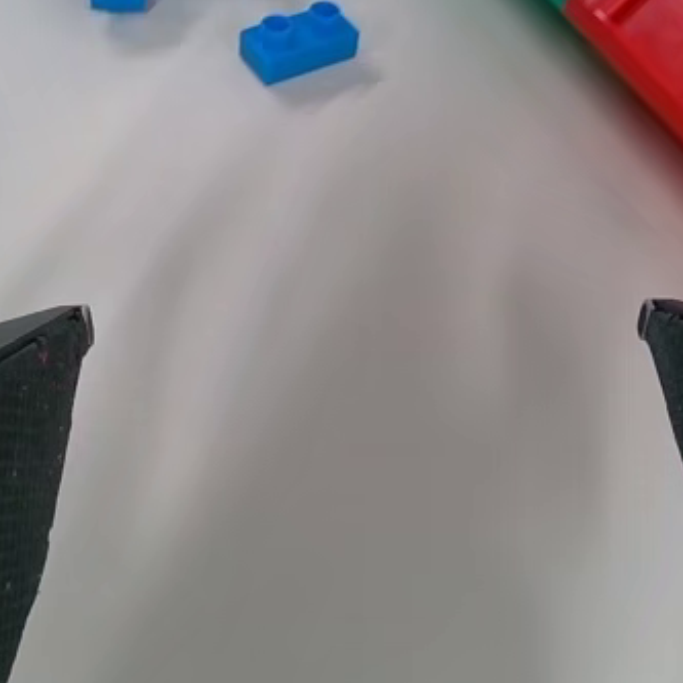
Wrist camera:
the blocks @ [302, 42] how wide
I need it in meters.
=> Around 0.018 m across.
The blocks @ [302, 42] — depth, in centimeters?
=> Looks like 22.9 cm.
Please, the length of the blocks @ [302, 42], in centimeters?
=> I'd guess 3.3 cm.
